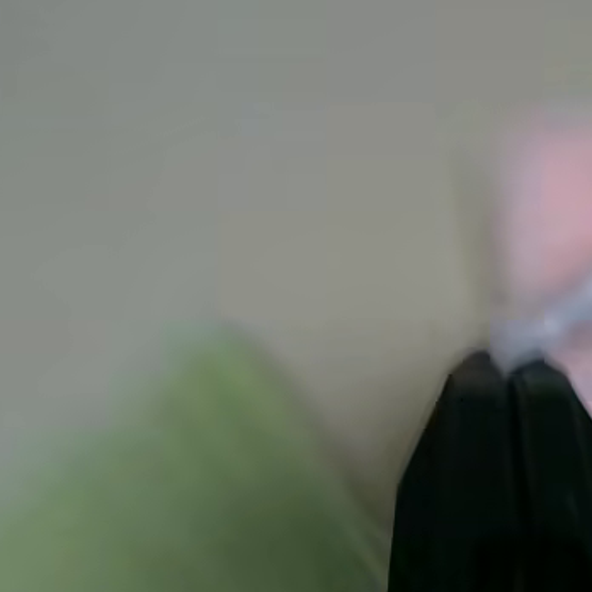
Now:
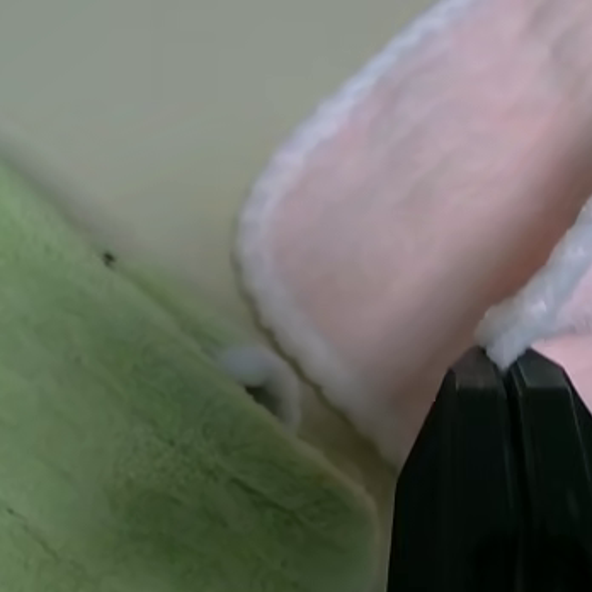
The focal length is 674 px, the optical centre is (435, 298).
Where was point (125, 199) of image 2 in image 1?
[342, 407]
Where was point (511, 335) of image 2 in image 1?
moved
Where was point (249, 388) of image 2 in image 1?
out of view
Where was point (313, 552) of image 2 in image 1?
out of view
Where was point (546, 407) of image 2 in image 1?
on the gripper
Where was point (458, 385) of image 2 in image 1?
on the gripper
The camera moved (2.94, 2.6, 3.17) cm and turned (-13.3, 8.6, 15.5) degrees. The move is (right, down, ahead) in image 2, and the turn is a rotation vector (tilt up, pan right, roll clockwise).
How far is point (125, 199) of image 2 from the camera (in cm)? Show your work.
In image 1: (342, 407)
Lens distortion: small
With the camera's turn undone = (342, 407) rotated by (13.3, -8.6, -15.5) degrees = (251, 287)
Parallax in x = 251 − 125 = 126 px
Pixels from centre = 251 − 435 = -184 px
Depth = (focal length × move right − pixels from centre × move ahead) ÷ parallax = (674 × 2.94 − (-184) × 3.17) ÷ 126 = (1981.56 − (-583.28)) ÷ 126 = 2564.84 ÷ 126 = 20.4 cm
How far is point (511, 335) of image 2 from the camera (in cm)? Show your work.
In image 1: it moved, so can't triangulate
Estimated depth ≈ 11.1 cm
